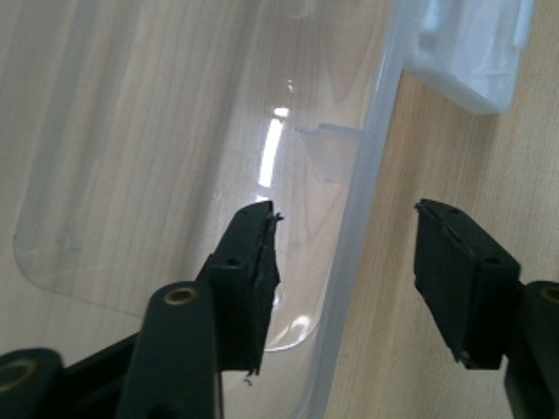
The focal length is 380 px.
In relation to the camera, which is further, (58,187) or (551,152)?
(58,187)

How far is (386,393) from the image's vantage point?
0.185 m

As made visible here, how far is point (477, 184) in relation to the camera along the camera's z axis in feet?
0.596

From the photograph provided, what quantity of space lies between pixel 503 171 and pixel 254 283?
0.157 m

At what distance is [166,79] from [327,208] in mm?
115

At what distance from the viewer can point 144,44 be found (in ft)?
0.718

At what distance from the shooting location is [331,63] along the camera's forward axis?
201mm

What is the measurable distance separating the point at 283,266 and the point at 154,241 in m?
0.072

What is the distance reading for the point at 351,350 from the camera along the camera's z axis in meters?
0.190

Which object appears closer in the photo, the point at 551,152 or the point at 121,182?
the point at 551,152

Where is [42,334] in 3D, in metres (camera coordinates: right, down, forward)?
(-0.130, 0.069, 0.217)

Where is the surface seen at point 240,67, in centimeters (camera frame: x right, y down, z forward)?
(-2.1, -7.8, 20.9)

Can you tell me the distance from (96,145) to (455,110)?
0.637 ft

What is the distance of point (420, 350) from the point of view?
0.601 feet

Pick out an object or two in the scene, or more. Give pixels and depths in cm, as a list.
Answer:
- latch [474,44]: 12.9 cm

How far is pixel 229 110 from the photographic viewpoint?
20.8 cm

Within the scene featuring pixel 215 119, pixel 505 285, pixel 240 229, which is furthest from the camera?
pixel 215 119

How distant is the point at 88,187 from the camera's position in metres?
0.219
